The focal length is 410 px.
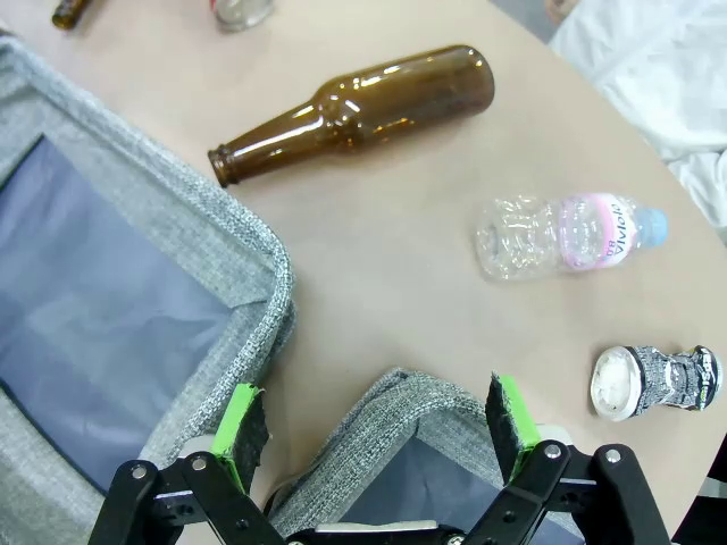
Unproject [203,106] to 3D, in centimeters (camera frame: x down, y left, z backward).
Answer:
(-12.7, 11.6, -26.6)

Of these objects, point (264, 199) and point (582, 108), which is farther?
point (582, 108)

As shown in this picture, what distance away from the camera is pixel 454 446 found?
246 millimetres

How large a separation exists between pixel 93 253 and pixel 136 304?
0.159 feet

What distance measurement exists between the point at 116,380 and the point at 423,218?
23.4cm

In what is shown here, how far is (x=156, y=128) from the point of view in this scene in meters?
0.259

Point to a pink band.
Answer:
(567, 234)

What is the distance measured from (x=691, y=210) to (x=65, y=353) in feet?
1.873

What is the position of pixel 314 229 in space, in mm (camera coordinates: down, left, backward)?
(-33, 33, -267)

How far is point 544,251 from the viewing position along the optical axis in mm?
291

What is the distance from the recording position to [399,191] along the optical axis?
280 millimetres

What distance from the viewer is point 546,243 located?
0.964 feet

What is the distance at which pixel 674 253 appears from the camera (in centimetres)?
31.9

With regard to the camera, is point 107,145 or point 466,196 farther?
point 466,196

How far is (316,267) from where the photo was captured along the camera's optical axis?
26.4 cm

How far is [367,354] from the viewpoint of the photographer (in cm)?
26.2

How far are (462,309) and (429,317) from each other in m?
0.025
